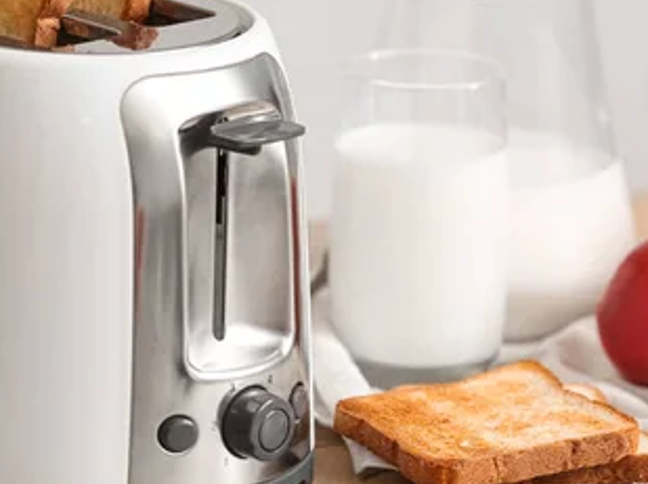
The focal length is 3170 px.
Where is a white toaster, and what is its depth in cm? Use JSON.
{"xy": [7, 252], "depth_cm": 110.9}
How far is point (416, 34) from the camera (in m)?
1.363
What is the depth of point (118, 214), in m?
1.106
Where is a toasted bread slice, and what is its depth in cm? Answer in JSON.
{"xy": [487, 430], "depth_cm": 120.2}
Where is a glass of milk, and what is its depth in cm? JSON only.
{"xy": [422, 216], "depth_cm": 127.5}
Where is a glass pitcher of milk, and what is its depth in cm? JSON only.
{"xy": [537, 30], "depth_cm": 135.2}
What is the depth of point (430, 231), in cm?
127.5
